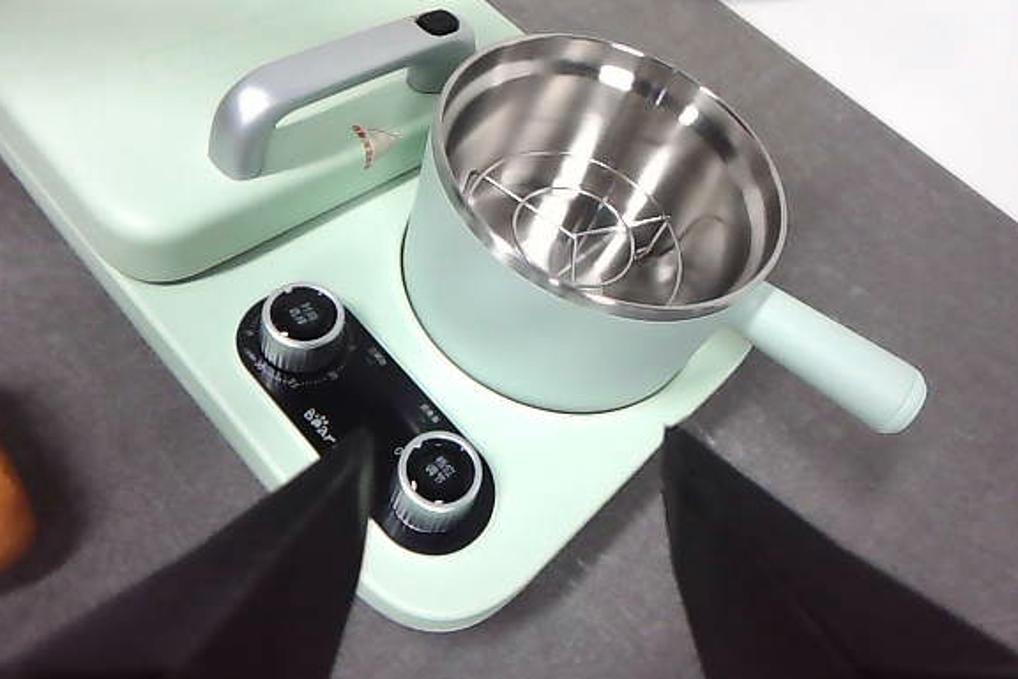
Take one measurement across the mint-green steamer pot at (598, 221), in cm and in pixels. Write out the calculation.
Physical size ~ 14.4 cm
Edges: (660, 387), (680, 73)
Apparent size = sqrt((680 - 660)**2 + (387 - 73)**2) = 315 px
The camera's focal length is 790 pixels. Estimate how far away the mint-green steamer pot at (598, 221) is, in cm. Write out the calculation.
Distance = focal length * physical size / apparent size = 790 * 14.4 / 315 = 36.1 cm
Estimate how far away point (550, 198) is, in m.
0.39
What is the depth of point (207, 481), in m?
0.35
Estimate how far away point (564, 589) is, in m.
0.36
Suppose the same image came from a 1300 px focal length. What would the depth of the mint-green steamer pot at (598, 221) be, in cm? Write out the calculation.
Distance = focal length * physical size / apparent size = 1300 * 14.4 / 315 = 59.4 cm
